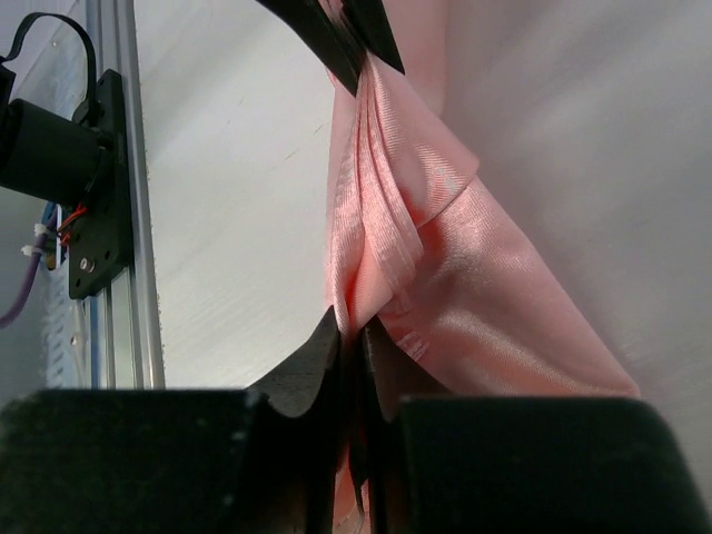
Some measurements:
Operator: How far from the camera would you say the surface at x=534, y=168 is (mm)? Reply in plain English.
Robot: Estimated at 146 mm.
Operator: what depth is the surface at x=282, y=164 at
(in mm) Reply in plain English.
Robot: The surface at x=282, y=164 sits about 223 mm away.
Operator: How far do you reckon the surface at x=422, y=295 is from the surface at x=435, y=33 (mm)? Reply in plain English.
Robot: I'd say 108 mm.
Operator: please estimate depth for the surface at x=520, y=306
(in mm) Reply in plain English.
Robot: Approximately 125 mm.
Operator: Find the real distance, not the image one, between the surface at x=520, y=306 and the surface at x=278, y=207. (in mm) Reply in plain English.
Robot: It comes to 133 mm.
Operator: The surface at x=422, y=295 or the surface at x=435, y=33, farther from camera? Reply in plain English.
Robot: I'd go with the surface at x=435, y=33.
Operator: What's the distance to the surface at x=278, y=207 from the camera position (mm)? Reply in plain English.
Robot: It's 217 mm away.
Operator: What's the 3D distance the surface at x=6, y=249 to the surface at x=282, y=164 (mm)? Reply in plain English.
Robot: About 400 mm, straight-line.
